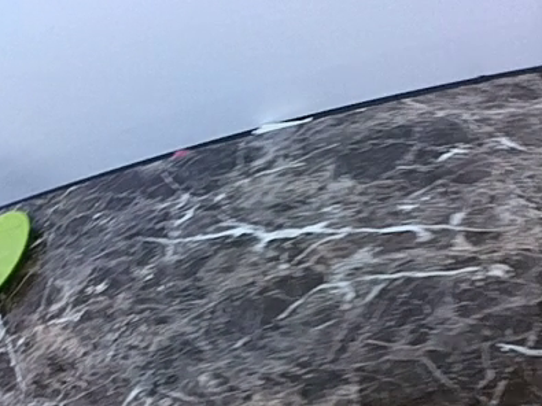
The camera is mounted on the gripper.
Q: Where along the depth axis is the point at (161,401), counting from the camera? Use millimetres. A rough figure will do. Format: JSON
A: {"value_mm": 322}
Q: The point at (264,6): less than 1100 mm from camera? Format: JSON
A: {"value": true}
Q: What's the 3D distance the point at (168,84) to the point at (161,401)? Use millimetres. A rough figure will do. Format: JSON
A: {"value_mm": 331}
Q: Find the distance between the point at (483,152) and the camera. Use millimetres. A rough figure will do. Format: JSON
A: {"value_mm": 366}
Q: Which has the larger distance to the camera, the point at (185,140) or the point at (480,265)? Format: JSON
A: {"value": "point at (185,140)"}
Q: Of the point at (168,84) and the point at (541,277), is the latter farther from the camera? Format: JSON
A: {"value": false}
